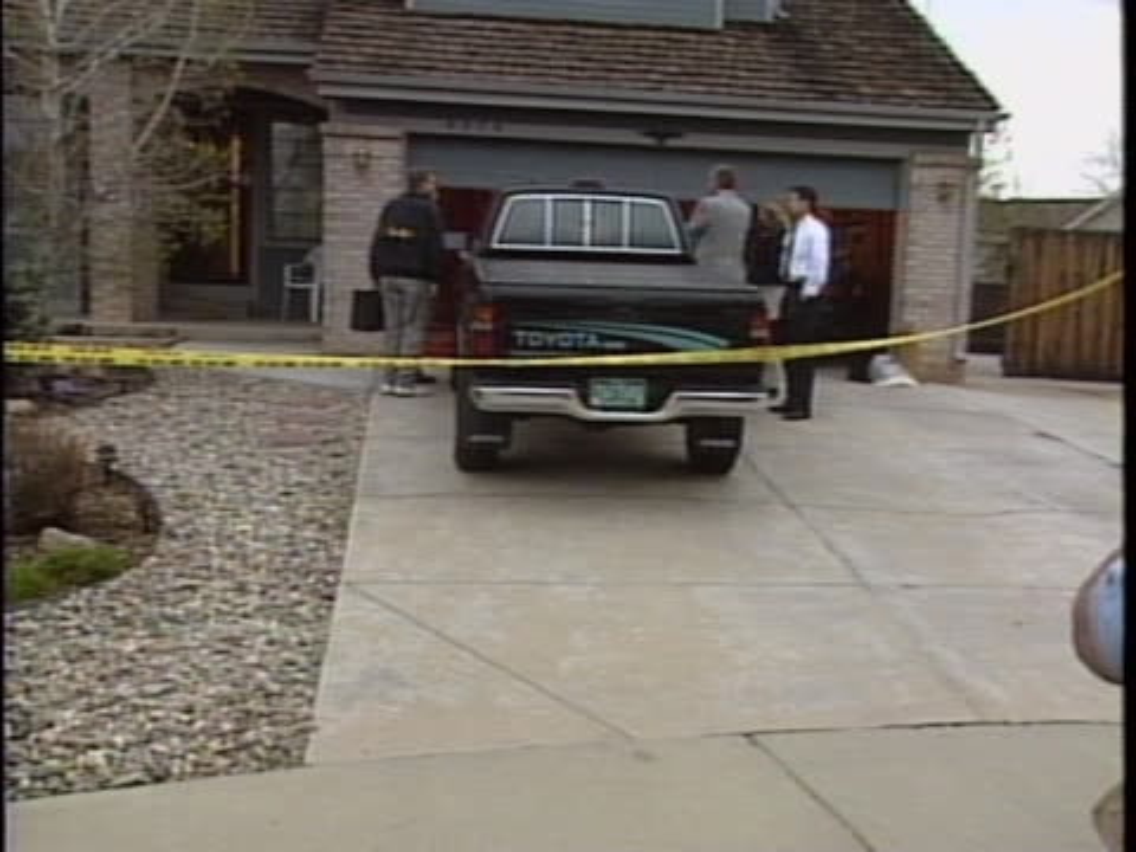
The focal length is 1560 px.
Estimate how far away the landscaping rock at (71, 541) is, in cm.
705.1
